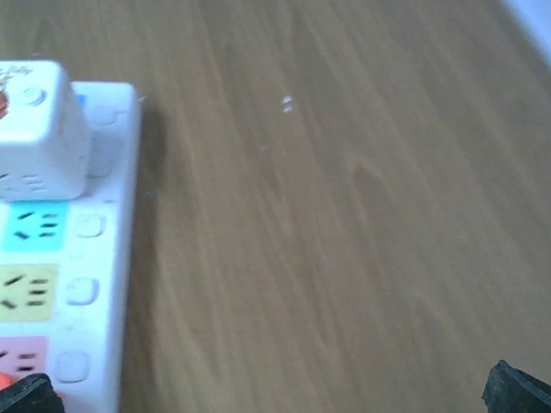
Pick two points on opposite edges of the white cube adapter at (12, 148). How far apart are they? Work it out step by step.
Actual span ≈ 7.6 cm
Endpoints: (11, 61), (14, 201)
Span in pixels = sqrt((14 - 11)^2 + (201 - 61)^2) = 140 px
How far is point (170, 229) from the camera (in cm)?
30.6
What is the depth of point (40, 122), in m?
0.223
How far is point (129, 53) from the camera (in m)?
0.369
